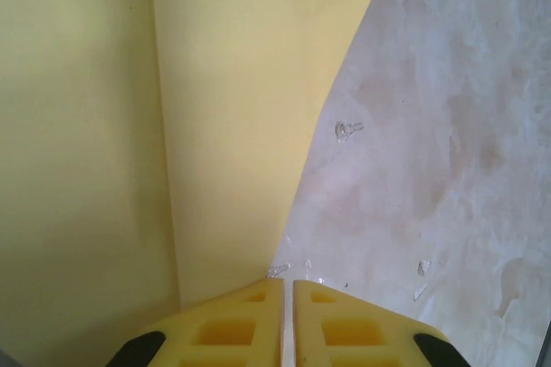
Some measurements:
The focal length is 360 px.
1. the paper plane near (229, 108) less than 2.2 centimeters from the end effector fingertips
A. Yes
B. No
B.
